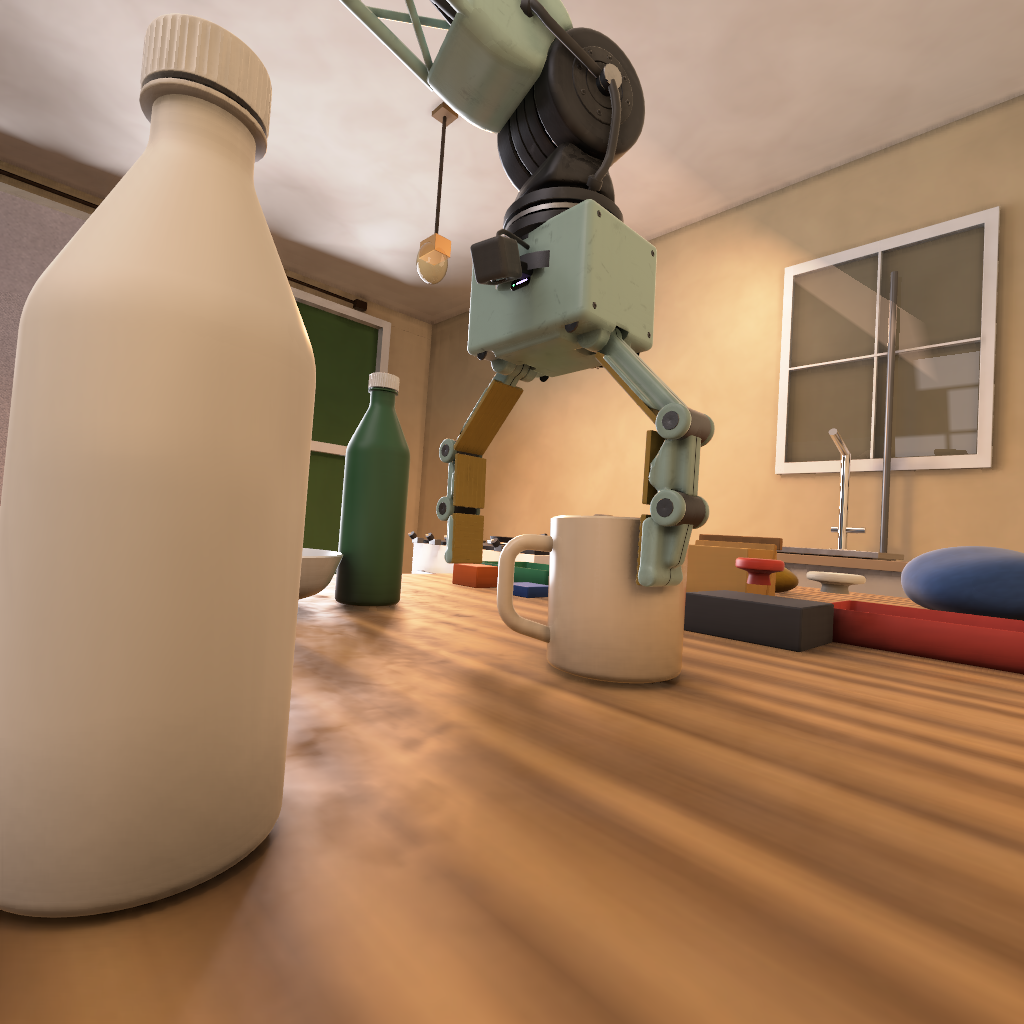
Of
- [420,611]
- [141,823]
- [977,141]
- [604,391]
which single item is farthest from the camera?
[604,391]

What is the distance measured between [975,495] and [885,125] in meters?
1.52

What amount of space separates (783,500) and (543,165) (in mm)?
2446

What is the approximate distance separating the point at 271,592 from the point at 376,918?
3.18 inches

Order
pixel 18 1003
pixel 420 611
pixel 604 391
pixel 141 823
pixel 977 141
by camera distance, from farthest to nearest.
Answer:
pixel 604 391, pixel 977 141, pixel 420 611, pixel 141 823, pixel 18 1003

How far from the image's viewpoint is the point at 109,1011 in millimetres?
97

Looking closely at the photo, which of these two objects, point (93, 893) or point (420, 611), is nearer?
point (93, 893)

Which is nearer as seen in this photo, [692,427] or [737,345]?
[692,427]

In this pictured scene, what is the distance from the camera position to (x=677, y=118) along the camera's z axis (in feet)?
7.27

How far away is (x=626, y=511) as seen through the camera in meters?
3.10

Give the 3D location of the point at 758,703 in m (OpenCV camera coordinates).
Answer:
(0.144, 0.112, 0.318)

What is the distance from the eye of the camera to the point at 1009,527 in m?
1.94

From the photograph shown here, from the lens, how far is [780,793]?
0.20m

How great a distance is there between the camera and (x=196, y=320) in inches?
4.94

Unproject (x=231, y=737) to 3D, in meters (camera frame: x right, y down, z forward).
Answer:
(-0.069, 0.055, 0.133)

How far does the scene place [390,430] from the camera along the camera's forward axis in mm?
603

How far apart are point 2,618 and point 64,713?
2.6 cm

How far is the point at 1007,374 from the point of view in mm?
1970

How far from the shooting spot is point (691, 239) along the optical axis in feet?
9.62

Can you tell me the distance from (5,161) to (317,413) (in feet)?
6.60

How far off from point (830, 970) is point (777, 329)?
2.89 meters

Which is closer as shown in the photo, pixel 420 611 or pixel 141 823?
pixel 141 823

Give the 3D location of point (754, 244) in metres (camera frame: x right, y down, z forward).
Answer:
(1.196, -1.320, 2.679)
